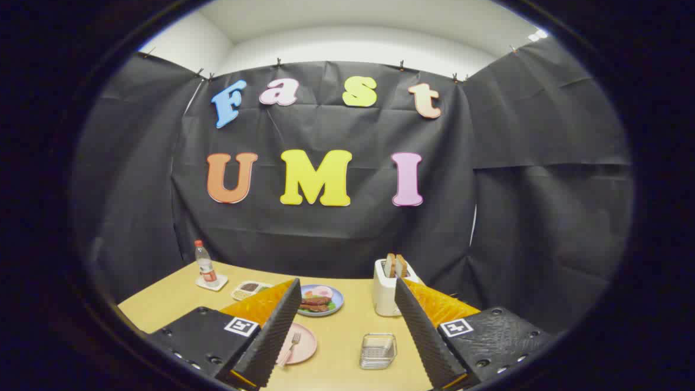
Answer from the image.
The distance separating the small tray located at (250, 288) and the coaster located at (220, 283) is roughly 0.142 meters.
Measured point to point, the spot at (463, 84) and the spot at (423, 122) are 0.534 meters apart.
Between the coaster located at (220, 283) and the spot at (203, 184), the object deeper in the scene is the spot at (203, 184).
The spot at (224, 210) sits 0.838 meters from the camera.
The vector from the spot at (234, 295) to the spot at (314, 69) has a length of 1.331 meters.
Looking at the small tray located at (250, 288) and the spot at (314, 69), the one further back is the spot at (314, 69).
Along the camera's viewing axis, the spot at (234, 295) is 0.496 meters out.
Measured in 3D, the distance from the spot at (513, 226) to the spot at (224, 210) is 1.408 meters.
